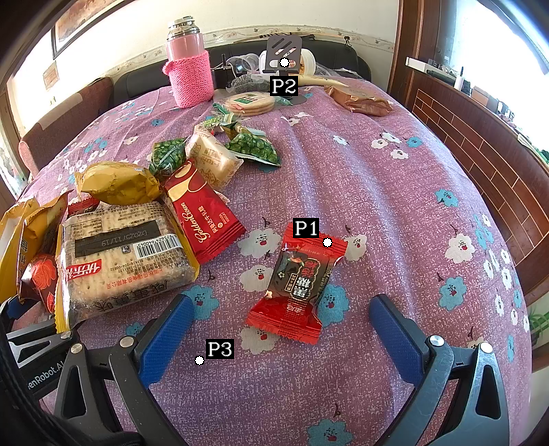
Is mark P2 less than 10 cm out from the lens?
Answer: Nope.
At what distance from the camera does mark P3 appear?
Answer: 9.2 cm.
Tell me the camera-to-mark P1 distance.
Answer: 12.0 cm.
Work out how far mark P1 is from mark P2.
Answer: 31.5 cm.
